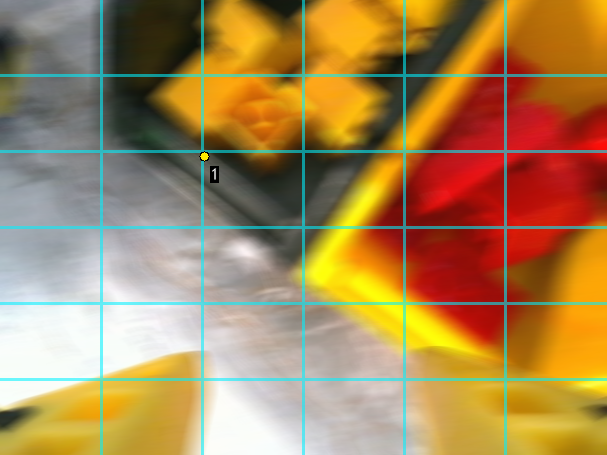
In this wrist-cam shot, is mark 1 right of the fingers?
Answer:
no
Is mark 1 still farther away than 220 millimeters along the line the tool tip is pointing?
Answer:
no
